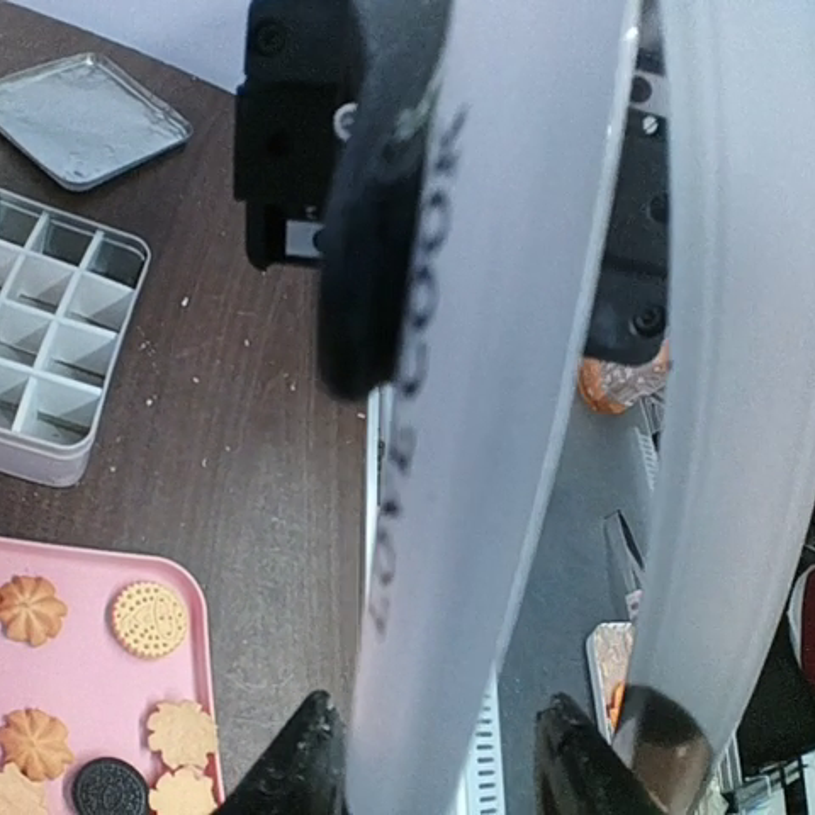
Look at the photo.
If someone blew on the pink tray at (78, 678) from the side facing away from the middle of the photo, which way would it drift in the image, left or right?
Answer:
right
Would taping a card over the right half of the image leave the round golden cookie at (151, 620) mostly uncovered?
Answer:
yes
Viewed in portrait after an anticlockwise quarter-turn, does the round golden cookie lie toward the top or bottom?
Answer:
bottom
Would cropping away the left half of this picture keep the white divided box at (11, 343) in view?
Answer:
no
